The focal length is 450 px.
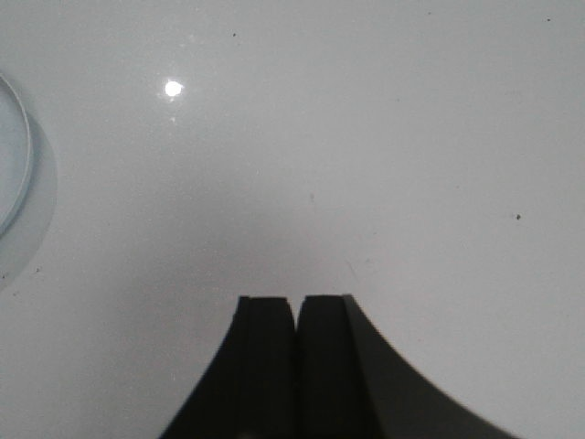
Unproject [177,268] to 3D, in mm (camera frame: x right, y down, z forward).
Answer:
(-79, 42, 320)

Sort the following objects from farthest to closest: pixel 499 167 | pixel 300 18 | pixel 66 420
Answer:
pixel 300 18
pixel 499 167
pixel 66 420

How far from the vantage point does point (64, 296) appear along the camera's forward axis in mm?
314

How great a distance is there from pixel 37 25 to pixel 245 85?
0.180m

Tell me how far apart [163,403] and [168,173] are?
0.160 m

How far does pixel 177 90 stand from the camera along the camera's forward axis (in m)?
0.358

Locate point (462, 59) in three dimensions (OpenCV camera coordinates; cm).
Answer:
(14.2, -12.2, 37.1)

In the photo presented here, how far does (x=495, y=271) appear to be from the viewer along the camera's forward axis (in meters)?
0.324

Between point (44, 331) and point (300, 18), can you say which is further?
point (300, 18)

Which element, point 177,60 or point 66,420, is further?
point 177,60

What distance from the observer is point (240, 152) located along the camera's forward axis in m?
0.345

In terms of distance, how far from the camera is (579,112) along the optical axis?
0.359 meters

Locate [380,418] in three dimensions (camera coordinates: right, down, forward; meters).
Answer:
(0.014, 0.033, 0.071)

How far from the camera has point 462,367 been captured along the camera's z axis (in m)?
0.305

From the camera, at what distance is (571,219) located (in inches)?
13.18

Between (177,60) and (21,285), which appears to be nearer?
(21,285)

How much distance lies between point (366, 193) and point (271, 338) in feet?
0.835

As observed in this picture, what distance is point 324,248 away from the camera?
0.326 metres

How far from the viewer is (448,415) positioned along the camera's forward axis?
72 mm

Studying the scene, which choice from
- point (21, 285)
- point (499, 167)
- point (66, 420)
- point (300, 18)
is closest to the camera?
point (66, 420)

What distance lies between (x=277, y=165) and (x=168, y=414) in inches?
7.33

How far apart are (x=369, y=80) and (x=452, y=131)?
0.077 m

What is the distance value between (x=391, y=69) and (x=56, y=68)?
26.9 centimetres
